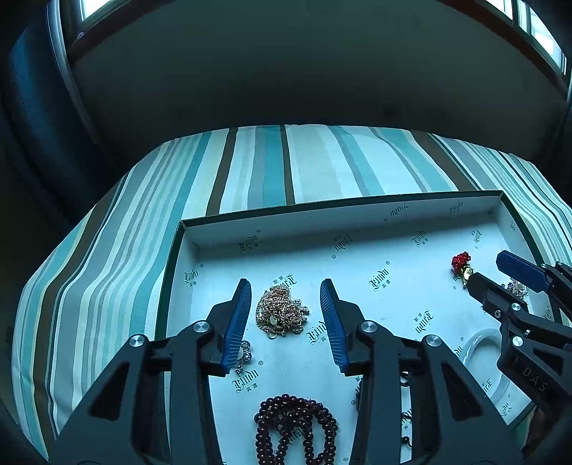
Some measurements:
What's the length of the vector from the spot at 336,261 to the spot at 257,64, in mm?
Roughly 509 millimetres in a straight line.

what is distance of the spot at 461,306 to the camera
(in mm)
Estimated at 129 millimetres.

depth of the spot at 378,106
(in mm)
The depth is 498 millimetres.

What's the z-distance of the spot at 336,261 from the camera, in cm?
It's about 16.6 centimetres away.

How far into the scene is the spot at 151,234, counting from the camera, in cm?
22.2 centimetres from the camera.

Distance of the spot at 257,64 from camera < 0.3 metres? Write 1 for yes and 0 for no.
0

